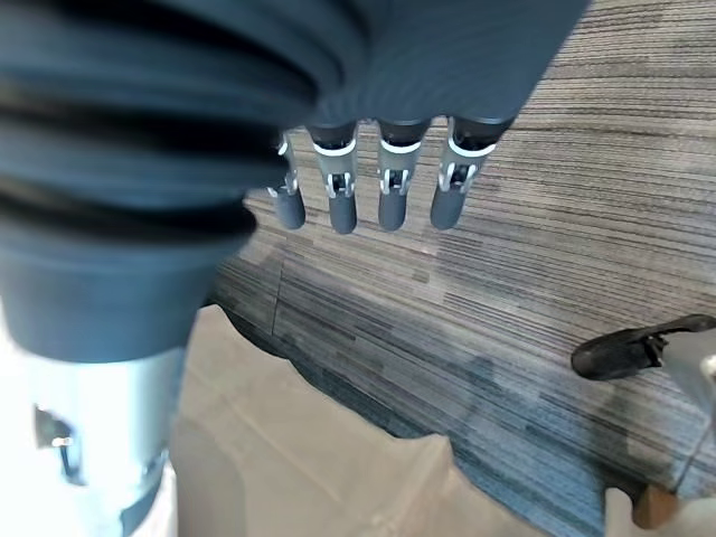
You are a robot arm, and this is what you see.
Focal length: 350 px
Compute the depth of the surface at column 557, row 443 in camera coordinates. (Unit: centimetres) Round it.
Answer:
Roughly 60 centimetres.
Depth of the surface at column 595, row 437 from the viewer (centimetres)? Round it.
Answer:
Roughly 57 centimetres.
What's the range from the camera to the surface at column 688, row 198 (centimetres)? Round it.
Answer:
Roughly 47 centimetres.
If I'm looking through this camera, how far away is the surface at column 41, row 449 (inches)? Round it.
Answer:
Roughly 4 inches.
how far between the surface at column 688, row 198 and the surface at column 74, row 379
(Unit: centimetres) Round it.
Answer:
Roughly 67 centimetres.
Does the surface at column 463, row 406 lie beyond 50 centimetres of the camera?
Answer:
Yes.
